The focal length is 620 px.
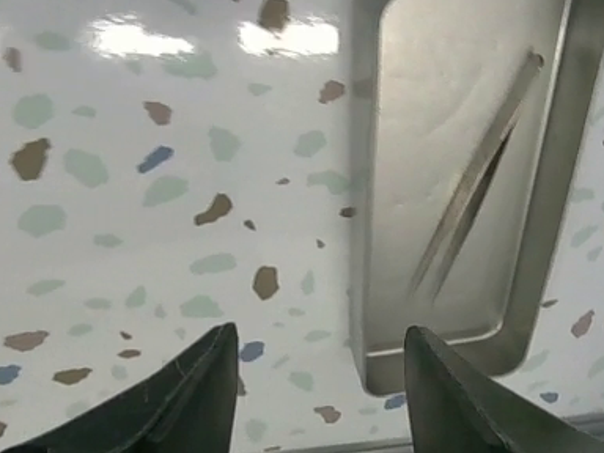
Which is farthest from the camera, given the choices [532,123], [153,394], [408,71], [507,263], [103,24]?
[507,263]

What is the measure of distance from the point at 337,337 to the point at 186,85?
153mm

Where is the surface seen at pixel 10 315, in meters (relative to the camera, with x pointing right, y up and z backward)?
(-0.131, -0.040, -0.281)

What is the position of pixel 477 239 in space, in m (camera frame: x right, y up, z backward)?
(0.085, -0.007, -0.298)

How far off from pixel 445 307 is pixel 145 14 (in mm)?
201

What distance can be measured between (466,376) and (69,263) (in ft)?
0.690

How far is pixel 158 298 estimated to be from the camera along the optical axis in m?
0.288

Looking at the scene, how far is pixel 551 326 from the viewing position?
0.345 meters

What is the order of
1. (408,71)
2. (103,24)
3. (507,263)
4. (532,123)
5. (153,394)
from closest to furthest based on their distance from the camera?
(153,394) → (103,24) → (408,71) → (532,123) → (507,263)

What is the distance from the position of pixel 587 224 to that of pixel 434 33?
0.135 meters

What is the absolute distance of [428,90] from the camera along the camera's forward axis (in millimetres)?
250

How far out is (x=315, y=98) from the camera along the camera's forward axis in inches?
9.65

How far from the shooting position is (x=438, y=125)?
0.260 meters

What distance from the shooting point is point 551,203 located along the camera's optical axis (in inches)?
10.66

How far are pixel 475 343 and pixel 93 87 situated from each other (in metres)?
0.233

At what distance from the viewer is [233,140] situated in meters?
0.250

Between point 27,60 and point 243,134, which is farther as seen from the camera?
point 243,134

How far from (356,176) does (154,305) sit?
112 millimetres

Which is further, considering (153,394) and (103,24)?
(103,24)

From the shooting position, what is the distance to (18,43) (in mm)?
217

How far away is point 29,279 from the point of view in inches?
10.69

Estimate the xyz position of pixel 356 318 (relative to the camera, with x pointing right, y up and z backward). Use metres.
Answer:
(0.026, -0.045, -0.298)

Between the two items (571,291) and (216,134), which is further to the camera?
(571,291)
